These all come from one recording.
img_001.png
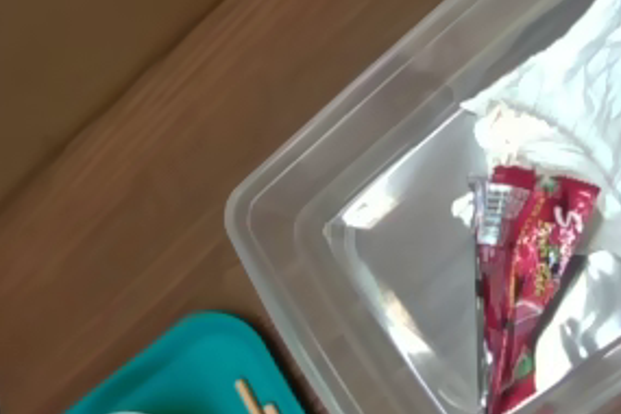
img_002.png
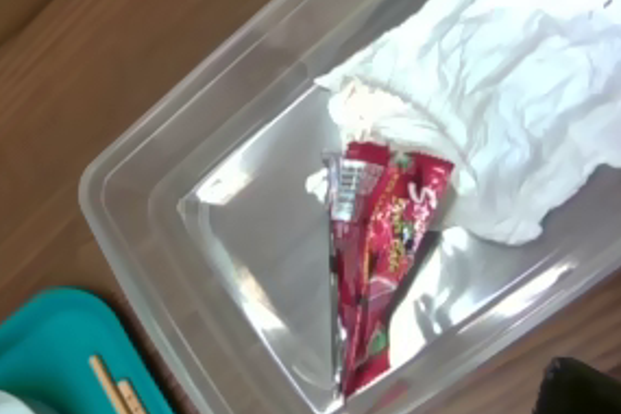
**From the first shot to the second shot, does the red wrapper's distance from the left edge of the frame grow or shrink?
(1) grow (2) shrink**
(2)

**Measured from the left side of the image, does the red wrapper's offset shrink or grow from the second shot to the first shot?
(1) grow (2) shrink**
(1)

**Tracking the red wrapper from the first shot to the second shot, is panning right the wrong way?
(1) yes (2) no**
(1)

